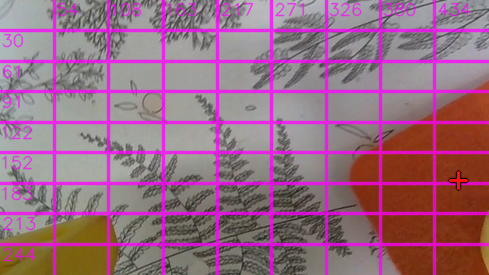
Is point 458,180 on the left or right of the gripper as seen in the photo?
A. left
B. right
B.
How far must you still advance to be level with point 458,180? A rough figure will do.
21 millimeters.
